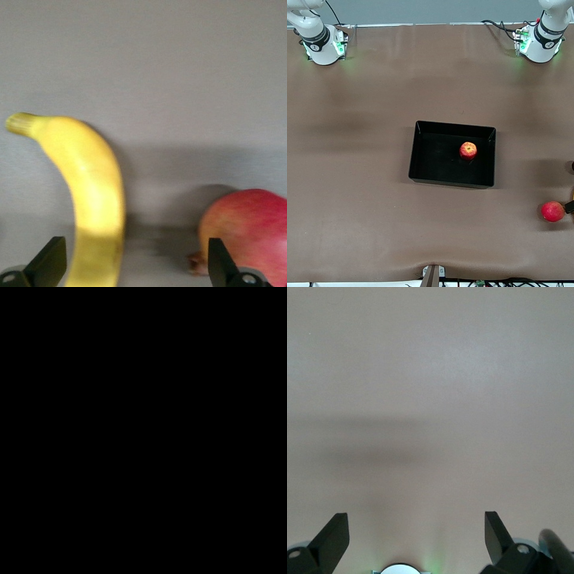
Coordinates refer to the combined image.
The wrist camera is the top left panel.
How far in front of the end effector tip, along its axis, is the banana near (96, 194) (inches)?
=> 0.4 inches in the pointing direction.
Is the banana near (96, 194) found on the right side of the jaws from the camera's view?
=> no
